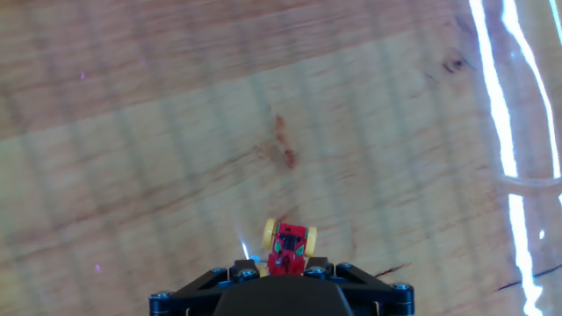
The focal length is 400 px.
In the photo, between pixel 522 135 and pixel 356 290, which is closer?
pixel 356 290

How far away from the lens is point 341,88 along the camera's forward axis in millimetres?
366

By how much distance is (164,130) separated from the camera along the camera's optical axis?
0.349 meters

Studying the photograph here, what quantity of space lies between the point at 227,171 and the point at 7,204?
0.188m

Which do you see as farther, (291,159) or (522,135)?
(522,135)

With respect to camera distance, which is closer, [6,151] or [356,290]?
[356,290]

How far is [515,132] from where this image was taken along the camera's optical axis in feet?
1.290

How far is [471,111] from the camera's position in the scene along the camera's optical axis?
0.385 metres

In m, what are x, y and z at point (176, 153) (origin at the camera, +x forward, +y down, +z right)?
(0.353, -0.009, -0.097)

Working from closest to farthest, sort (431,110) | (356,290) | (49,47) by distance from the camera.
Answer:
(356,290)
(49,47)
(431,110)

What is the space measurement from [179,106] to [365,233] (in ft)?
0.692

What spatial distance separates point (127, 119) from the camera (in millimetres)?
344

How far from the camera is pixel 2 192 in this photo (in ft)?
1.106

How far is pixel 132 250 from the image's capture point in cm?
35.7

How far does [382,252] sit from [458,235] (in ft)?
0.262

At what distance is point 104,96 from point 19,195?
0.111 metres

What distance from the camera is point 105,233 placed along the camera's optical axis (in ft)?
1.155

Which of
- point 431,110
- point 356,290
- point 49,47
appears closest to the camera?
point 356,290

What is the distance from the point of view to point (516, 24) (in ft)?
1.253

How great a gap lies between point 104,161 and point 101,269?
0.098m

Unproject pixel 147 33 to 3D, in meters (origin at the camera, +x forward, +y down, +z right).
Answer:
(0.339, -0.111, -0.117)

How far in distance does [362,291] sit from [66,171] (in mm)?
301

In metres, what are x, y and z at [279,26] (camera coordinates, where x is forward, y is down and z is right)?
(0.353, -0.122, -0.004)
